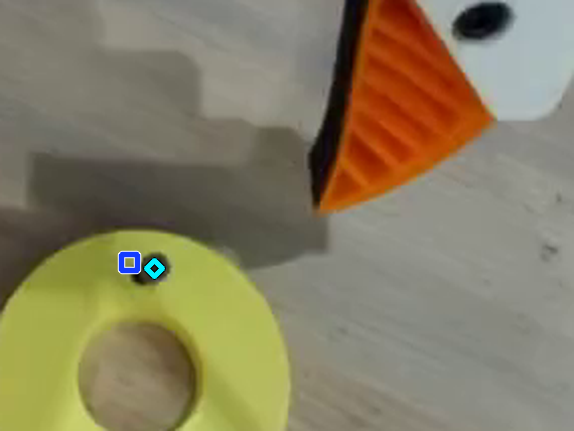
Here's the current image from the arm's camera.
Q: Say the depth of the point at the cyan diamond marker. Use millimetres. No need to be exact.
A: 213 millimeters
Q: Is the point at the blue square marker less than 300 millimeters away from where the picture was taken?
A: Yes
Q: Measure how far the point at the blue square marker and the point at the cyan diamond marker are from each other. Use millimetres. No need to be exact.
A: 13 millimeters
